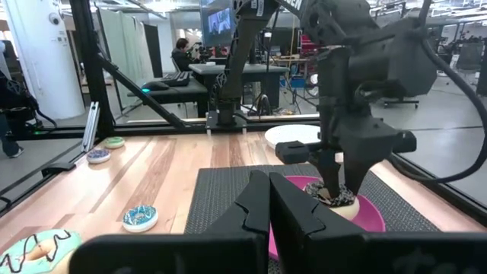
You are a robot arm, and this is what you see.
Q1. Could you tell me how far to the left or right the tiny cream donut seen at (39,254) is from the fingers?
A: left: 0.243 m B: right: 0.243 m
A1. A

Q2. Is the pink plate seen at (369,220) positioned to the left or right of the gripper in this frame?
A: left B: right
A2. B

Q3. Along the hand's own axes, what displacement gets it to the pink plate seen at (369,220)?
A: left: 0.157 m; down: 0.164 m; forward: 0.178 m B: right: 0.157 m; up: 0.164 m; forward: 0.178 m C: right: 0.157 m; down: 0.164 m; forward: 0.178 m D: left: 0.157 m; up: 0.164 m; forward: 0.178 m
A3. C

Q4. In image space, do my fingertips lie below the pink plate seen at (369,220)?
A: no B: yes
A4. A

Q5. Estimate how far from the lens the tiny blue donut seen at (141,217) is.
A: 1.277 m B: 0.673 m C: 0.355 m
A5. C

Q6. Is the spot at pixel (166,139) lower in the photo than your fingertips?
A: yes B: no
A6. B

